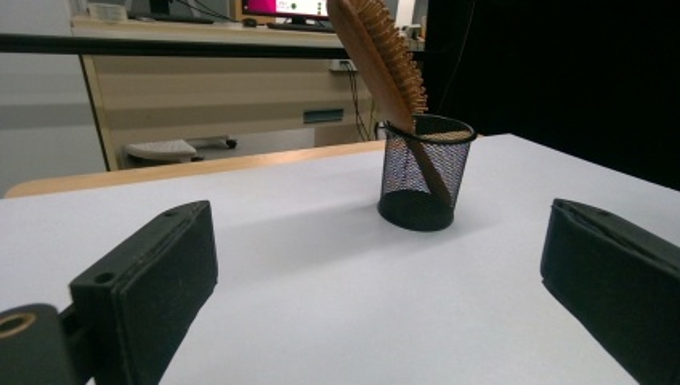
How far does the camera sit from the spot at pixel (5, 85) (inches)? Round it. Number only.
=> 41
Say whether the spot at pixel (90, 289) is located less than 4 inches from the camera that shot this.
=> yes
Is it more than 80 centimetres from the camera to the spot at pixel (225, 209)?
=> no
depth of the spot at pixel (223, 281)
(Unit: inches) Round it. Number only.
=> 10
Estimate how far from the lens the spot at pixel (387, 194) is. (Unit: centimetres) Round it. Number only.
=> 36
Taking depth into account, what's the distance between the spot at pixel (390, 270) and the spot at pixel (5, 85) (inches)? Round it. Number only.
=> 53
